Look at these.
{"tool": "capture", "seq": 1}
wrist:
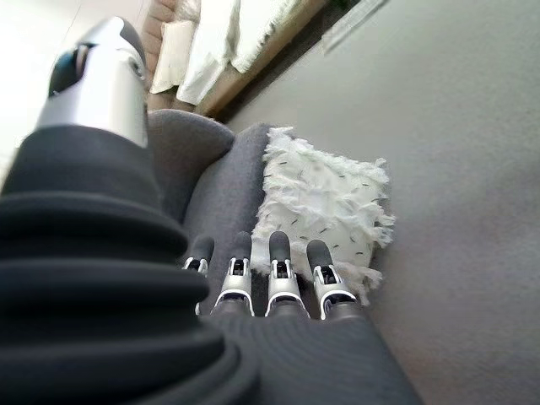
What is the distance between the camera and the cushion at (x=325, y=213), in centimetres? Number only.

68

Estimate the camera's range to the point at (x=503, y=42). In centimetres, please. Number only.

68

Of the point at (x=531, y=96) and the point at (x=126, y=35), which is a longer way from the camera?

point at (x=531, y=96)

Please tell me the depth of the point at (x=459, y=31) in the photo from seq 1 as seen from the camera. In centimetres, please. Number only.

79

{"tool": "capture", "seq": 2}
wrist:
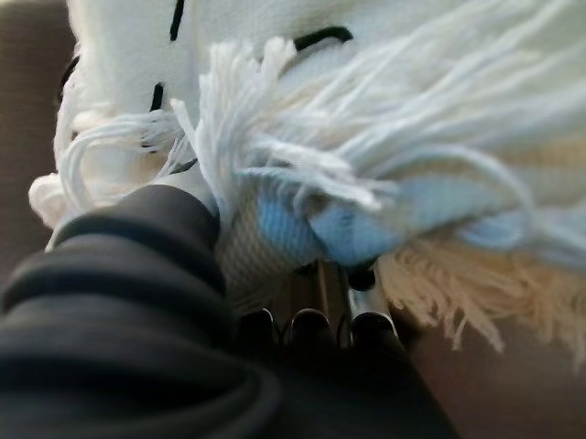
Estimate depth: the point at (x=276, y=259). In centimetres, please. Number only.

8

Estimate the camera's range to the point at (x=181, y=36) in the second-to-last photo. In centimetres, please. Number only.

244

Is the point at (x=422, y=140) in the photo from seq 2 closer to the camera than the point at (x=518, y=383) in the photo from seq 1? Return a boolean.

True

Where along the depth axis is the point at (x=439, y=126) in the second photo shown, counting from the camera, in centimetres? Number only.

6

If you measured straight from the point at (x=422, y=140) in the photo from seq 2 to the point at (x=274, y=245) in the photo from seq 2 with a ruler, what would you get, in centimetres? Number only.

4

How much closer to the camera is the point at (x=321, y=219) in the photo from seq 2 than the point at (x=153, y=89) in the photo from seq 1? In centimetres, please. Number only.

248

